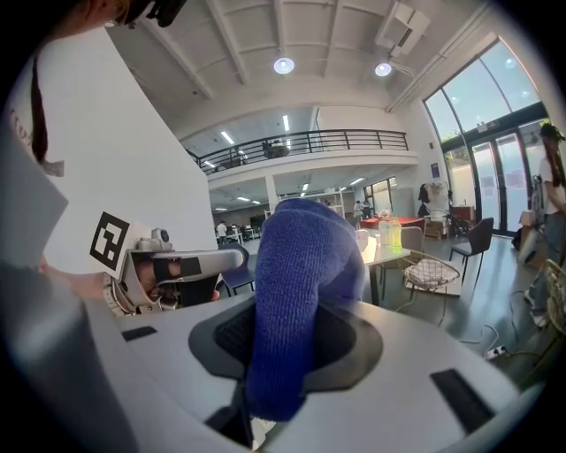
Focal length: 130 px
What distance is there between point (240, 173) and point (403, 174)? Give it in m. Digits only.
6.31
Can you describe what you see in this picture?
A blue knitted fabric item is held up close between dark gripper fingers, in a bright, high-ceilinged room with tables, chairs, a railed upper level, tall windows and a person standing on the right.
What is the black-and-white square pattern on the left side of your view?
A fiducial marker
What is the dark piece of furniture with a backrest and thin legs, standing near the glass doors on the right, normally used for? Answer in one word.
Sitting
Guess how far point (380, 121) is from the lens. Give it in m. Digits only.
3.58
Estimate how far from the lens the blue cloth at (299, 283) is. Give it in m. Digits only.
0.08
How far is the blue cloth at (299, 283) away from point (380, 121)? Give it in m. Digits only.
6.36
